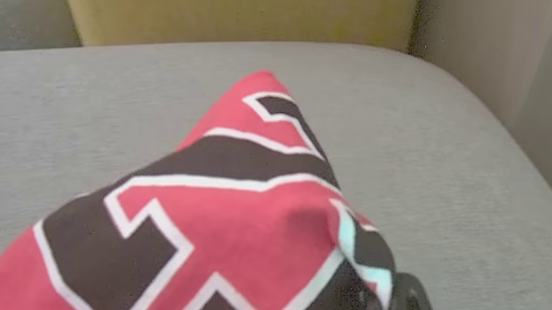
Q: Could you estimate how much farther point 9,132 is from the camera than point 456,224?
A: Approximately 4.3 centimetres.
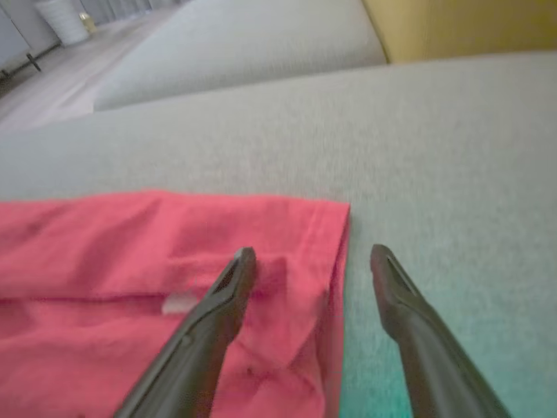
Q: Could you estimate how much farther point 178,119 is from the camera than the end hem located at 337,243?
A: Approximately 16.1 centimetres.
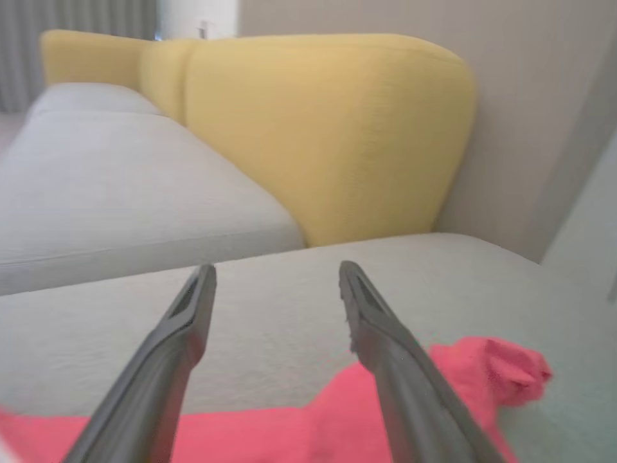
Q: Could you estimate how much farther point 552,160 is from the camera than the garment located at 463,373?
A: Approximately 39.9 centimetres.
